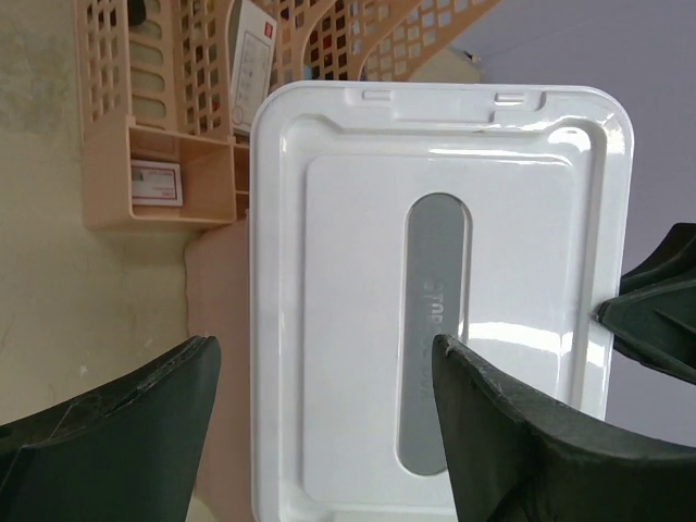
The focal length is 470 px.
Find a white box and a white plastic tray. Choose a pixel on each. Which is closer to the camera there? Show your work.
White box: at (153, 176), depth ≈ 39.3 cm
White plastic tray: at (442, 190), depth ≈ 25.7 cm
Depths: 25.7 < 39.3
Closer: white plastic tray
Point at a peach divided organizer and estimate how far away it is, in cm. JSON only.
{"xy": [153, 65], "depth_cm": 41.0}
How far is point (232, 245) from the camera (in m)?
0.347
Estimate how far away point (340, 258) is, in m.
0.264
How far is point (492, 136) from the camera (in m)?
0.251
